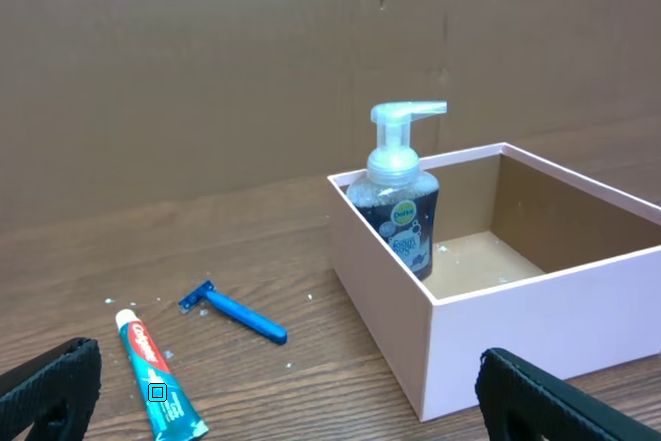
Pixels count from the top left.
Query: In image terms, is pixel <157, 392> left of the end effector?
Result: Yes.
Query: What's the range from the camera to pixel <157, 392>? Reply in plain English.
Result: The distance from the camera to pixel <157, 392> is 0.283 metres.
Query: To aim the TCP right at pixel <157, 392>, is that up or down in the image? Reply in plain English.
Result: In the wrist camera frame, the gripper points at pixel <157, 392> by going down.
